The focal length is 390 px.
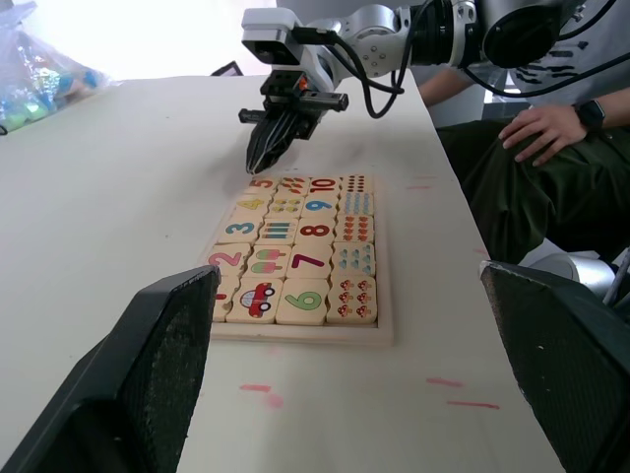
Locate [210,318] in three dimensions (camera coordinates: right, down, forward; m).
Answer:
(-0.025, 0.020, 0.094)

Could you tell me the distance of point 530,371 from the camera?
80mm

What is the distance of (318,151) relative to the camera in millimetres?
427

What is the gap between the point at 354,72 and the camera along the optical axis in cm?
38.7

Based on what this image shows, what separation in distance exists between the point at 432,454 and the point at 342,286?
104mm

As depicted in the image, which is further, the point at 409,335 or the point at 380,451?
the point at 409,335

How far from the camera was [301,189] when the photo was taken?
34.2 centimetres

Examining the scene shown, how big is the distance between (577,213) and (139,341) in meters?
0.87

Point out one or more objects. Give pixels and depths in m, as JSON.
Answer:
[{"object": "person", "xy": [551, 129], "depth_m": 0.726}]

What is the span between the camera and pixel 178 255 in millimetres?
274

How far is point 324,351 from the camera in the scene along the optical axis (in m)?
0.20

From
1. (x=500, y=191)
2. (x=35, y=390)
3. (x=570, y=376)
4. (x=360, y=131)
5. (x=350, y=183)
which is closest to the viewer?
(x=570, y=376)

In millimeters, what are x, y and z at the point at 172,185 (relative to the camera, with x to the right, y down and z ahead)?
(-134, -48, 371)

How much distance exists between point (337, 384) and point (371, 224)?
0.14 meters

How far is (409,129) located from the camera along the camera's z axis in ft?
1.54

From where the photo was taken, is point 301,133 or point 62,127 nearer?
point 301,133

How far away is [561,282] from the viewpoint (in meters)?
0.08

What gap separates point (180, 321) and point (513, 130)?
82.9 centimetres
